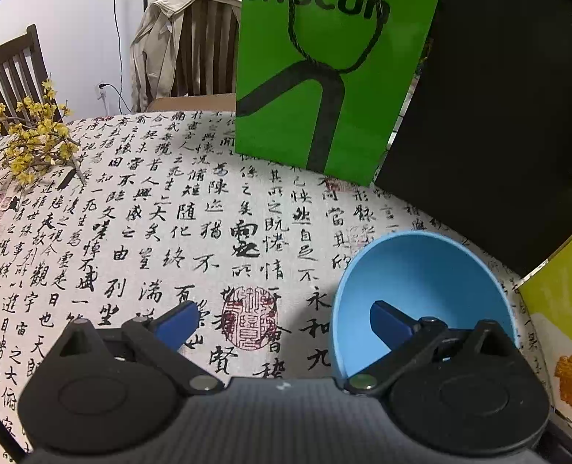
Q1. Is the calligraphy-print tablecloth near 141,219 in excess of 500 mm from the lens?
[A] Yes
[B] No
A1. [B]

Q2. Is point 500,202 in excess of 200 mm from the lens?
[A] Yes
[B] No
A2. [A]

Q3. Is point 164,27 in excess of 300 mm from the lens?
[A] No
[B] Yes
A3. [B]

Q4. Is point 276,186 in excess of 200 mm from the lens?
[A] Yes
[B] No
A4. [A]

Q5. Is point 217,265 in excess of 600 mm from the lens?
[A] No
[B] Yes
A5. [A]

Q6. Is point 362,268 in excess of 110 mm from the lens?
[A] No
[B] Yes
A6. [B]

